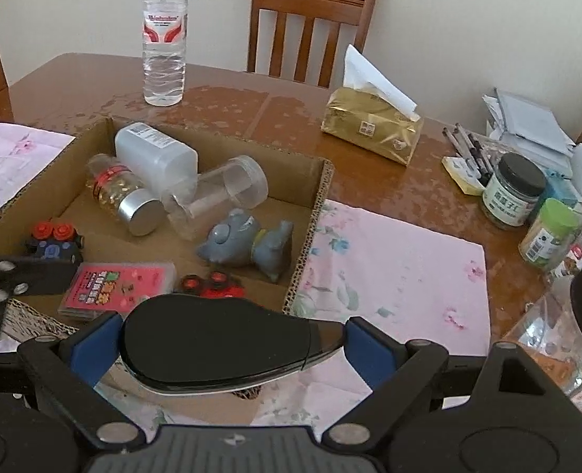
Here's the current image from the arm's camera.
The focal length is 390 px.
| distant one of the wooden table at pixel (x=248, y=115), the pink cloth at pixel (x=396, y=273) | The wooden table |
| est. distance the pink cloth at pixel (x=396, y=273) to the spot at (x=386, y=222) | 7.1 centimetres |
| nearest pick (the spot at (x=386, y=222), the spot at (x=473, y=46)) | The spot at (x=386, y=222) |
| the spot at (x=566, y=147) z distance from camera | 94.9 centimetres |
| measured depth of the spot at (x=533, y=160) | 92.9 centimetres |
| camera depth of the spot at (x=36, y=51) | 131.0 centimetres |
| farthest of the spot at (x=399, y=70) and the spot at (x=8, y=196) | The spot at (x=399, y=70) |
| estimated 3D distance, the spot at (x=473, y=46) to the wooden table at pixel (x=248, y=115) | 96.3 centimetres |
